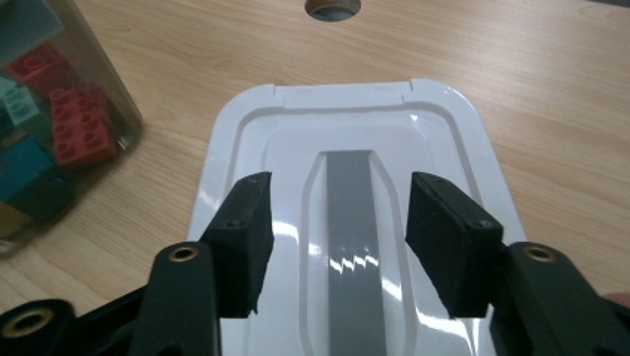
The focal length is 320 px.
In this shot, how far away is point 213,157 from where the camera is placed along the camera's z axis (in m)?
0.195

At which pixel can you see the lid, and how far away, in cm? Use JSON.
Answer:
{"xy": [349, 120], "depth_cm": 21.2}

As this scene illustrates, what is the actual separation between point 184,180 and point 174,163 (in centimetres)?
1.6

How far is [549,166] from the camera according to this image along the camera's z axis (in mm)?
192

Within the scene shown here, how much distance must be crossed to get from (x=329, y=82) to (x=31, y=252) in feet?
0.693

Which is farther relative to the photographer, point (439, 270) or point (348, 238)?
point (348, 238)

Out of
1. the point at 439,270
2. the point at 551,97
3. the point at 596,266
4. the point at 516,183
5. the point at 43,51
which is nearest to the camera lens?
the point at 439,270

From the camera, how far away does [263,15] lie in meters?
0.281

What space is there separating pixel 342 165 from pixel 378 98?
55mm

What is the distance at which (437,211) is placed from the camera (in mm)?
82

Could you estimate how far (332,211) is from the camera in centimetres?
18.1

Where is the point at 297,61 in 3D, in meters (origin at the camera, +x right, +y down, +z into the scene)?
(-0.012, -0.090, 0.249)

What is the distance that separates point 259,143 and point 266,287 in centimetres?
8.9

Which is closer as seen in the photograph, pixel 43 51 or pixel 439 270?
pixel 439 270

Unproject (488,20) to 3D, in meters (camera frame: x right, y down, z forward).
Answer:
(0.143, -0.129, 0.262)

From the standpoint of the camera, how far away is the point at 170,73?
9.81 inches

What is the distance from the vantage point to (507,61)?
23.7 cm

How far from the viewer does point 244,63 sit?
0.251m
